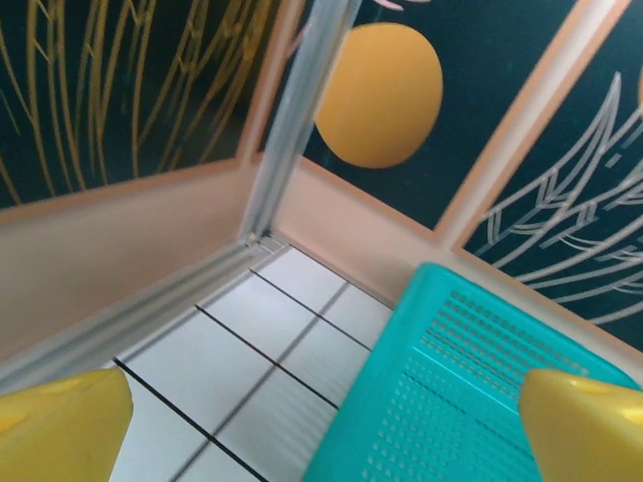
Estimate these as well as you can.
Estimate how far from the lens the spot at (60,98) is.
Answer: 10.5 inches.
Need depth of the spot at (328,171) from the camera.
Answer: 22.4 inches.
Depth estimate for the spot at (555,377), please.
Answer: 3.3 inches.
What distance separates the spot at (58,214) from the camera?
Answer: 12.3 inches.
